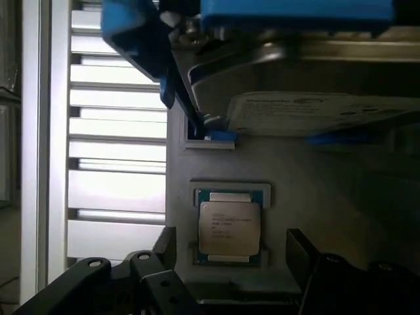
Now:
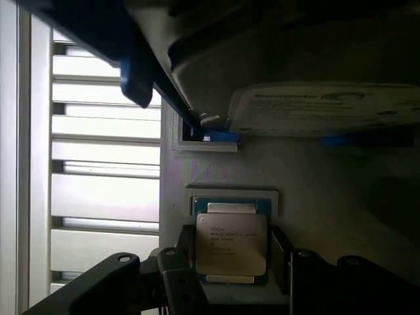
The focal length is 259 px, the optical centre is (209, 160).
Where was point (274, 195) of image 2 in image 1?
[266, 186]
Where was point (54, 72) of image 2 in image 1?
[72, 79]
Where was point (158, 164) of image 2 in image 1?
[164, 161]
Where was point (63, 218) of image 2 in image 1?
[78, 210]
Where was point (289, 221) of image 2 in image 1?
[280, 210]
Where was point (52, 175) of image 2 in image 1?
[69, 172]
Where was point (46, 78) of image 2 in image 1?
[64, 84]
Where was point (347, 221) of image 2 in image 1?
[331, 210]
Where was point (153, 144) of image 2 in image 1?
[159, 143]
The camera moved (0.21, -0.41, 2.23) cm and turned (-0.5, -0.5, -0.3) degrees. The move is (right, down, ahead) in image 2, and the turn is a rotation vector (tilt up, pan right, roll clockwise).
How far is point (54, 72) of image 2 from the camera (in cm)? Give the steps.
Same point in image 1: (72, 79)
Lens distortion: small
Without the rotation = (72, 79) rotated by (0.5, 0.5, 0.3) degrees = (75, 76)
Parallax in x = 75 - 54 = 21 px
Pixels from centre = 75 - 209 = -134 px
Depth = (focal length * move right - pixels from centre * move ahead) / parallax = (259 * 0.21 - (-134) * 2.23) / 21 = (54.39 - (-298.82)) / 21 = 353.21 / 21 = 16.8 cm
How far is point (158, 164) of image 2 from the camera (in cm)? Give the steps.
Same point in image 1: (164, 161)
Lens distortion: small
Without the rotation = (164, 161) rotated by (0.5, 0.5, 0.3) degrees = (166, 159)
Parallax in x = 166 - 158 = 8 px, too small to triangulate
Estimated depth: about 17.5 cm
